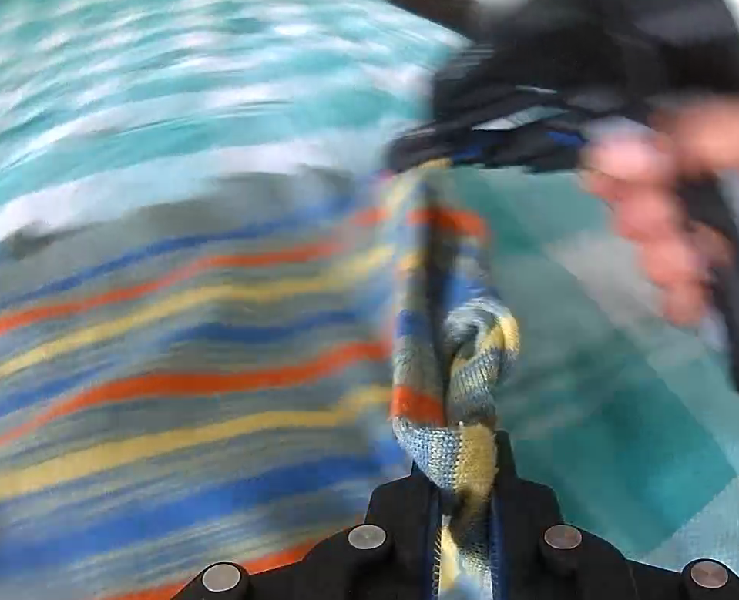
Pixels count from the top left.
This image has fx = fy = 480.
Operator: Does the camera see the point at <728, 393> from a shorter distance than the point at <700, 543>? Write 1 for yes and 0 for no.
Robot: 0
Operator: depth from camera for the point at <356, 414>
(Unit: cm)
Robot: 18.5
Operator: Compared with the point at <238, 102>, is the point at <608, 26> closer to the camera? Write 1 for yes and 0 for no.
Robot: 1
